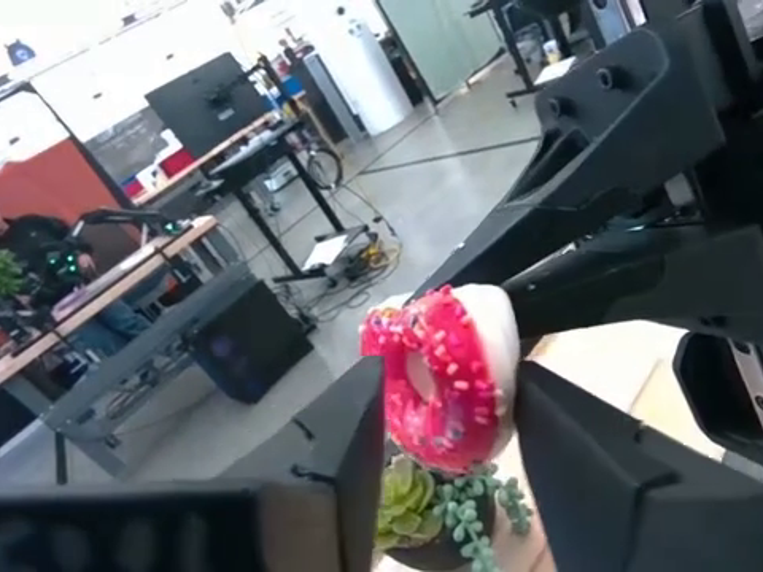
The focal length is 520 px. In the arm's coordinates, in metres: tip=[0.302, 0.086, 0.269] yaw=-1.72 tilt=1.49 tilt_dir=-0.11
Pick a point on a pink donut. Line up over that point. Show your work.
Pink donut: pixel (437, 378)
Spot straight below the gripper: (455, 381)
Offset right in the image ≈ -0.003 m
Offset up in the image ≈ -0.003 m
Image right, in the arm's axes = (cos(yaw), sin(yaw)) = (cos(-1.72), sin(-1.72)) = (-0.149, -0.989)
Image up, in the arm's axes = (-sin(yaw), cos(yaw)) = (0.989, -0.149)
Move = offset right × image right + offset up × image up = -0.003 × (-0.149, -0.989) + (-0.003) × (0.989, -0.149) = (-0.003, 0.003) m
New position = tip + move = (0.302, 0.086) + (-0.003, 0.003) = (0.299, 0.089) m
Distance to move = √((-0.003)² + 0.003²) = 0.004 m
Lined up before moving (within 0.02 m)? 0.004 < 0.02, so yes
